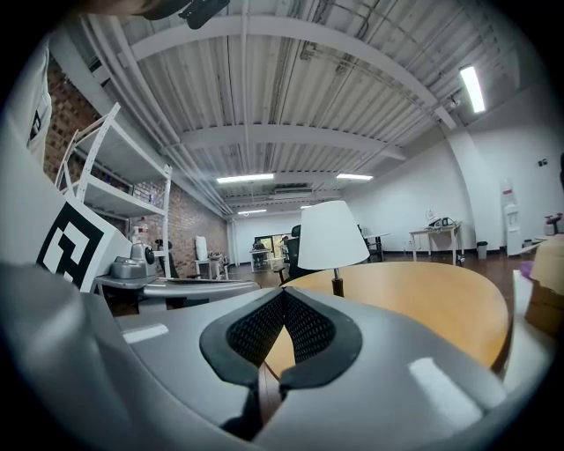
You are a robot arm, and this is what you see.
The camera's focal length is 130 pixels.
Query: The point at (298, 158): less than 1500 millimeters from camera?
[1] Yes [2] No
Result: [2]
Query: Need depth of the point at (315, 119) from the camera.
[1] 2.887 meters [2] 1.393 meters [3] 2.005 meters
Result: [3]
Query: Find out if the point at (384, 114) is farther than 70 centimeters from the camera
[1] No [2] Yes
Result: [2]
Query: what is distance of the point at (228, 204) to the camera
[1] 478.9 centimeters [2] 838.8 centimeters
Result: [1]
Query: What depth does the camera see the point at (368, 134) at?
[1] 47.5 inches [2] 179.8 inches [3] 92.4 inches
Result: [3]
